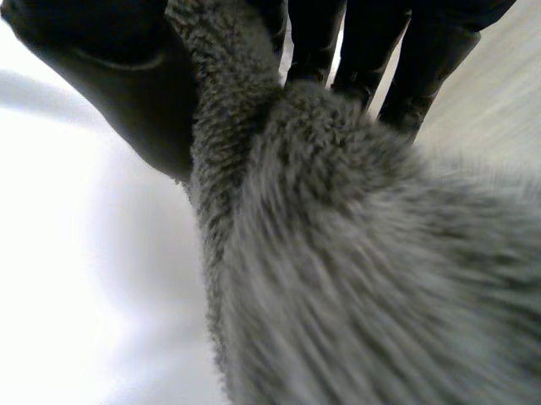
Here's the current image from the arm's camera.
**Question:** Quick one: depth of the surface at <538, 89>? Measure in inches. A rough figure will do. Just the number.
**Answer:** 20

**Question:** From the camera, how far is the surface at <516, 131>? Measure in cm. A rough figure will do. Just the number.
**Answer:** 52

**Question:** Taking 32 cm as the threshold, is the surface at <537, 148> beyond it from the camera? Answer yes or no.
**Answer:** Yes.

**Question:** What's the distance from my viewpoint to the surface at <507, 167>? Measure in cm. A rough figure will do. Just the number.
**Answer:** 52

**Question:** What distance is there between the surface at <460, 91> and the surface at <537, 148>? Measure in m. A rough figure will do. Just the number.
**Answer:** 0.15

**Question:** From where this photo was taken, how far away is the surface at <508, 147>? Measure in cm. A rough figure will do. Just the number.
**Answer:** 52

